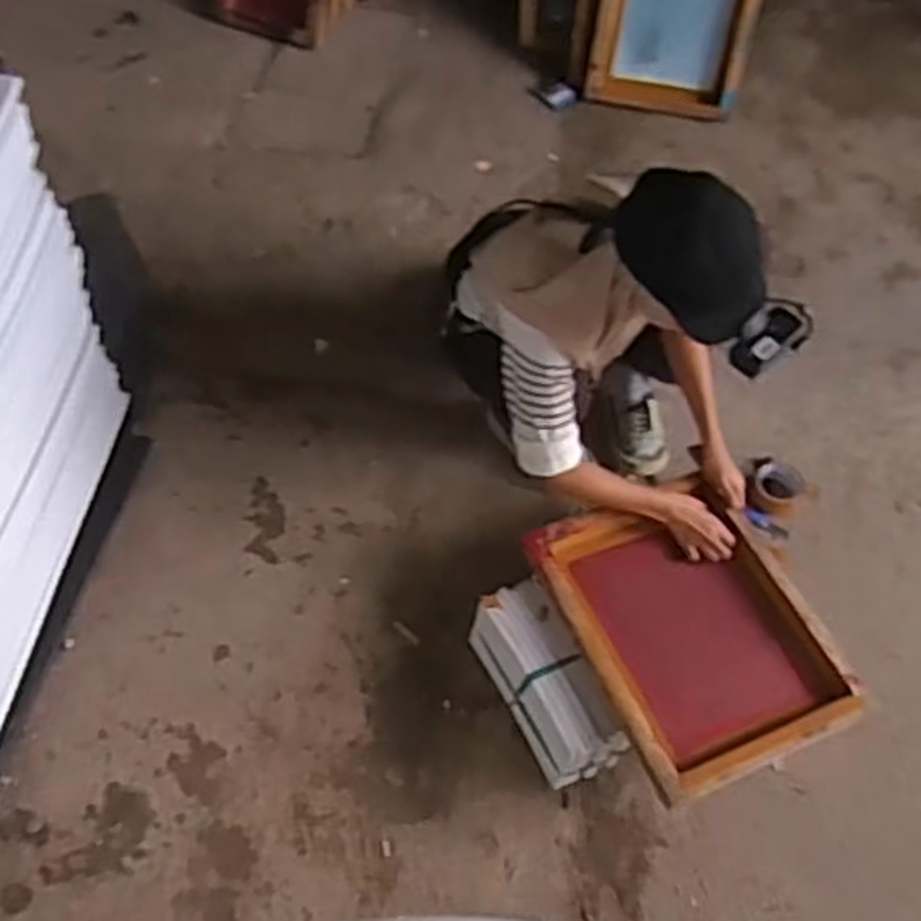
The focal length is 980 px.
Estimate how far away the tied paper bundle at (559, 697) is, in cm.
151.1
